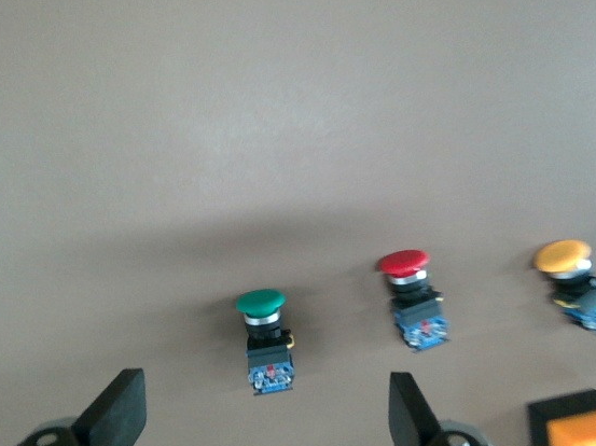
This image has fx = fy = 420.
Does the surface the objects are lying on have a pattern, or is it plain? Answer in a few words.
Plain, no pattern
Under 90 centimetres from the camera, the spot at (240, 404)?
Yes
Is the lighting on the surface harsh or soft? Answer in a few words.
Soft, with diffuse shadows
What's the camera's distance to the red-capped button @ (414, 297) in centimeters? No need to be exact. Spell it out.
Thirty-four centimetres
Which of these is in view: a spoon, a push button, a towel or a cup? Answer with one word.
Button
From the red-capped button @ (414, 297), how far is the spot at (350, 3) in centimeters? No need to be exact. Spell it out.
Twenty-four centimetres
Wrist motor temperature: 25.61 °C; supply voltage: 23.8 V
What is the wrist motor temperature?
The wrist motor temperature is 25.61 °C.
